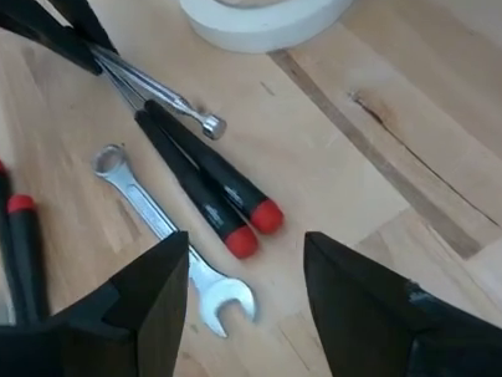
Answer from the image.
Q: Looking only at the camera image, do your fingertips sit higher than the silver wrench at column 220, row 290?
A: Yes
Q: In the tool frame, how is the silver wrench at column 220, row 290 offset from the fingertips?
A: 0.5 cm to the left, 6.0 cm down, 6.0 cm forward
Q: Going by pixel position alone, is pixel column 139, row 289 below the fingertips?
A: Yes
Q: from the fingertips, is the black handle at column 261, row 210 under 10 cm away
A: Yes
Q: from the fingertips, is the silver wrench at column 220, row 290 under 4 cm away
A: No
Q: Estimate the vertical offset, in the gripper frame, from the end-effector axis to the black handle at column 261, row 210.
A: 2.6 cm down
